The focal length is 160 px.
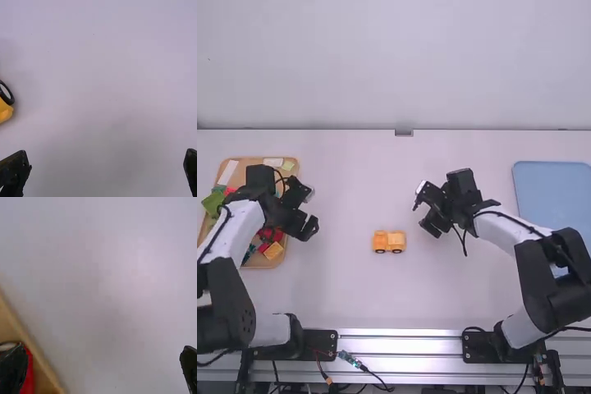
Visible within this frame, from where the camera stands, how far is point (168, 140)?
0.566 ft

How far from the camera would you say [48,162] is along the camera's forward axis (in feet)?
0.513

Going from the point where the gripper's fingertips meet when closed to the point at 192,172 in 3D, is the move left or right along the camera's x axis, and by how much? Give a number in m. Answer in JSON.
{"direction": "right", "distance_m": 0.046}

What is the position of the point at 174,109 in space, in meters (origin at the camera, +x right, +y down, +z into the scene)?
(0.088, 0.012, 0.181)

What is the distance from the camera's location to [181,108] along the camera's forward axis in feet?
0.597

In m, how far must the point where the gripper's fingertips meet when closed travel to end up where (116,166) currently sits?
0.076

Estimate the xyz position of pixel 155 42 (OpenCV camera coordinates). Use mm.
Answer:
(71, -70, 197)

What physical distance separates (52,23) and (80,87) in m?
0.083

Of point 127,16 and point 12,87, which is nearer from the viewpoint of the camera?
point 12,87

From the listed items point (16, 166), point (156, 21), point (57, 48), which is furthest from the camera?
point (156, 21)

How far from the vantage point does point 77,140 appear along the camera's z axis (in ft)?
0.536

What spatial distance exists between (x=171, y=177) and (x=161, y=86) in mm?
100

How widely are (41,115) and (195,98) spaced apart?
0.176 m

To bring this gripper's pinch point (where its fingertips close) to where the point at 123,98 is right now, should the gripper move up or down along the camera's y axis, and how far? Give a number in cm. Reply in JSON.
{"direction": "up", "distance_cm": 3.6}

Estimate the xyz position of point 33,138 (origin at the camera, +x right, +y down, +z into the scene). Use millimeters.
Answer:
(-64, 40, 160)

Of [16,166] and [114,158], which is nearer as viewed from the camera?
[16,166]

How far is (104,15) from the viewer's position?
197 millimetres

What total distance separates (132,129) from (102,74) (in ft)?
0.223

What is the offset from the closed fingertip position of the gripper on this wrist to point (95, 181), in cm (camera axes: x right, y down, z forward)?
(-0.8, 4.6, 6.3)

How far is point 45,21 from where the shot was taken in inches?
7.38

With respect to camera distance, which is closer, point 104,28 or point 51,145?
point 51,145

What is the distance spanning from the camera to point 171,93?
0.184m

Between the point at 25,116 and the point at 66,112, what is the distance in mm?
40

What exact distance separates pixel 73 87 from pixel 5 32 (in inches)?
3.80

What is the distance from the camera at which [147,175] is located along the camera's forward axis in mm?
163

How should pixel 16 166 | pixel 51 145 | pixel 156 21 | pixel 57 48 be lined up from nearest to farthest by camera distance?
1. pixel 16 166
2. pixel 51 145
3. pixel 57 48
4. pixel 156 21

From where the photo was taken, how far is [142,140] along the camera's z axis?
17.0 cm
